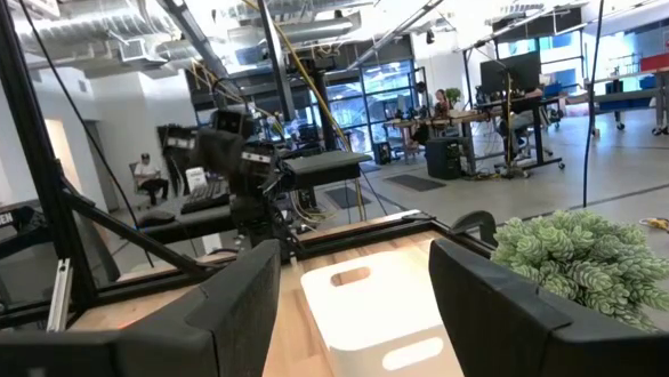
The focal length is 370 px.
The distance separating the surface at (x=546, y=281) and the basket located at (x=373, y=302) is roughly 22.3 centimeters.
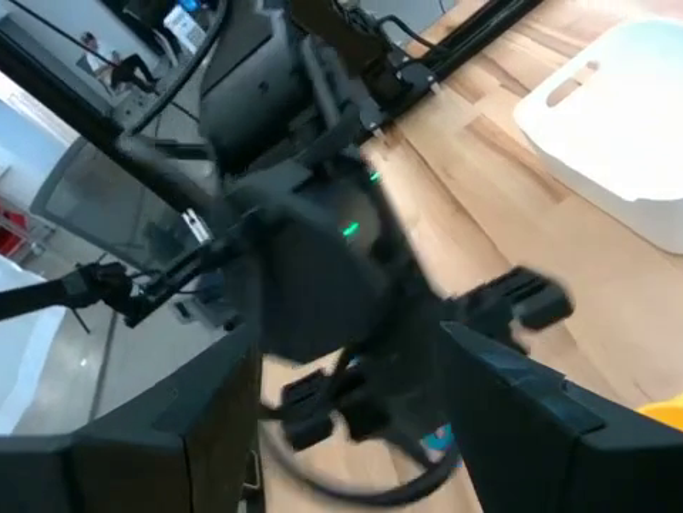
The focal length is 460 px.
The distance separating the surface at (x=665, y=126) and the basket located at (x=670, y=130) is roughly 0.7 centimeters.
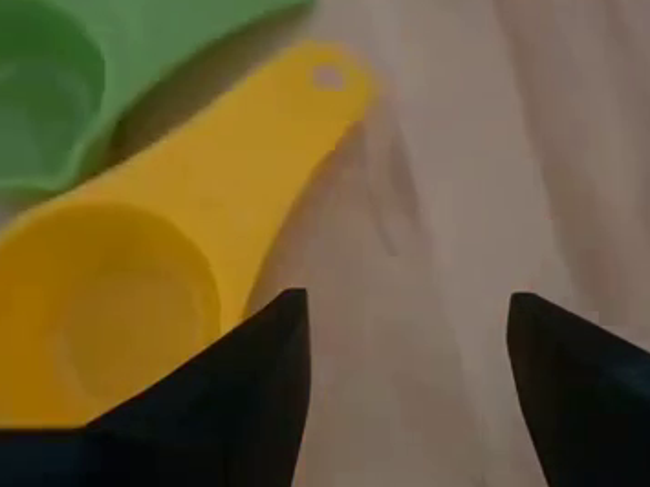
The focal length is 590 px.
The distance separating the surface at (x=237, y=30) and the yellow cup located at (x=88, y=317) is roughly 8.9 centimeters.
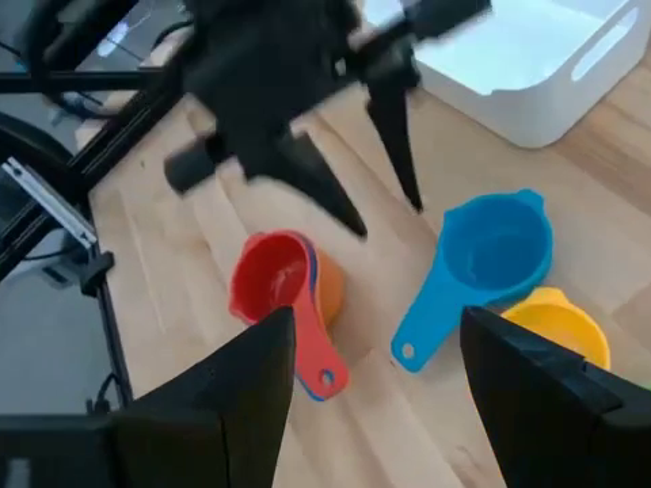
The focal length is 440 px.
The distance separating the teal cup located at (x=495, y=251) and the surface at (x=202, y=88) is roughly 22.5 centimeters.
